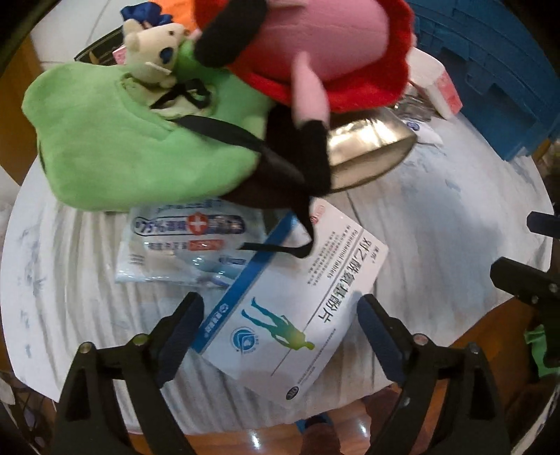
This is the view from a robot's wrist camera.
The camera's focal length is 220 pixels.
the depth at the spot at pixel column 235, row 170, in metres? 0.088m
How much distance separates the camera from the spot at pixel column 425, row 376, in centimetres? 4.9cm
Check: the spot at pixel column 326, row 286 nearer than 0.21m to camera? yep
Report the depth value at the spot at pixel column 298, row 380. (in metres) 0.107m
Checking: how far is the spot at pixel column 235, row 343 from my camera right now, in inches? 4.2in
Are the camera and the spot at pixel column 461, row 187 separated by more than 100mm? yep
